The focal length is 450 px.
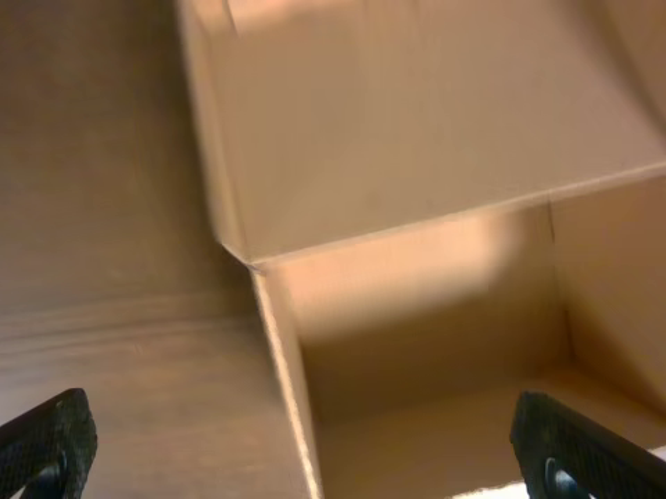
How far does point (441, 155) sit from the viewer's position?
0.200m

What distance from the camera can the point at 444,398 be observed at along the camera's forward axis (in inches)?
12.48

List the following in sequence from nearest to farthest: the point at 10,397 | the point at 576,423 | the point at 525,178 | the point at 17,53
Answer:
the point at 576,423 < the point at 525,178 < the point at 17,53 < the point at 10,397

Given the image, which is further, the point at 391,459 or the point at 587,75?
the point at 391,459

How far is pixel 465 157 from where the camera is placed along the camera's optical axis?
199mm

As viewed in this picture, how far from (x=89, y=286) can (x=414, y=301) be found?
0.216 metres

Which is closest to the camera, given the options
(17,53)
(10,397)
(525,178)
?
(525,178)

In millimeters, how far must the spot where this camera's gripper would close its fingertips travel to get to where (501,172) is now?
145

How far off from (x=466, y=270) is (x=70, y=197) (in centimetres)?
26.3

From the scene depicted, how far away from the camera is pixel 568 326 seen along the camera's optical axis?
1.034ft

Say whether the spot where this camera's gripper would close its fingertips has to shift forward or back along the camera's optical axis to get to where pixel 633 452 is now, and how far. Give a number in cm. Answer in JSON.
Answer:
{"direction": "back", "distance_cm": 2.5}

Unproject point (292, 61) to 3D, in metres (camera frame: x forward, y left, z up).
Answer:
(0.219, 0.020, 0.092)

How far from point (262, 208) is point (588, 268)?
0.205 meters

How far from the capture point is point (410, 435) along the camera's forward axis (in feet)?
0.932

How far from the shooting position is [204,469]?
1.027 feet

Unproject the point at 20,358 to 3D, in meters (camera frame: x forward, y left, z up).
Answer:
(0.291, 0.212, -0.074)

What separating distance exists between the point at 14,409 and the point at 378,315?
10.18 inches

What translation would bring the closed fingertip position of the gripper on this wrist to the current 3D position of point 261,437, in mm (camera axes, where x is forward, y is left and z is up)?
(218, 44, -97)

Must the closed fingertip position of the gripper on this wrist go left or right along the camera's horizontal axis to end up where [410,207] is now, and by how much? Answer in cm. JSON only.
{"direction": "right", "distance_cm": 3.8}

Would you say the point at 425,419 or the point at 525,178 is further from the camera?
the point at 425,419

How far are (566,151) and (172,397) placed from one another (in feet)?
0.906

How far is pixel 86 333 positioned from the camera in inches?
11.50

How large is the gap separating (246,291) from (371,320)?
8.6 centimetres

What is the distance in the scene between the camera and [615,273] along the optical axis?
25.8 cm

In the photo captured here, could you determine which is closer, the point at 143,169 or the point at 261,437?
the point at 143,169

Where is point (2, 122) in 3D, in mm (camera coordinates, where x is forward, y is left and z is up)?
(268, 208, 80)

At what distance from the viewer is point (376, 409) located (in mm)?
315
